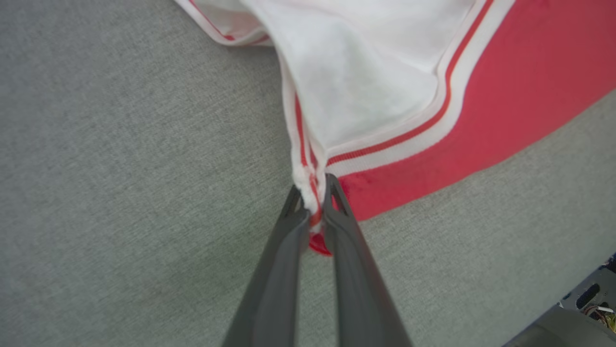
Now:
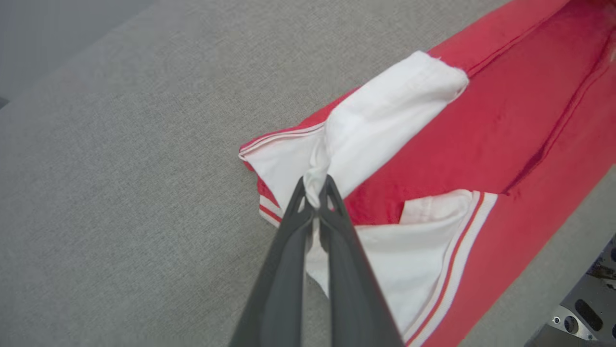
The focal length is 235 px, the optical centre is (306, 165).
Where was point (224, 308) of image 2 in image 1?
[189, 242]
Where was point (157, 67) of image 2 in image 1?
out of view
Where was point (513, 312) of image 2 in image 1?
[555, 279]
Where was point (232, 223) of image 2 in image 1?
[208, 118]
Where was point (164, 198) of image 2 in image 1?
[96, 63]
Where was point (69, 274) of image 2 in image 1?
out of view
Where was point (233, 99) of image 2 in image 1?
out of view
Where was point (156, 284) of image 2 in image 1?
[81, 197]
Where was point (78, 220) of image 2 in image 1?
out of view
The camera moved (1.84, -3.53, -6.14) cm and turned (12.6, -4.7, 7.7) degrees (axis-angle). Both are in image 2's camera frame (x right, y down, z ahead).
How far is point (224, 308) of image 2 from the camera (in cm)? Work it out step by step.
In image 1: (189, 242)
Lens distortion: small
With the camera's turn undone = (189, 242) rotated by (-12.6, 4.7, -7.7) degrees = (216, 316)
Parallax in x = 216 - 224 = -8 px, too small to triangulate
Depth ≈ 16.3 cm
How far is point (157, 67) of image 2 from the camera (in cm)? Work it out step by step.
In image 1: out of view, so can't triangulate
Depth ≈ 20.9 cm
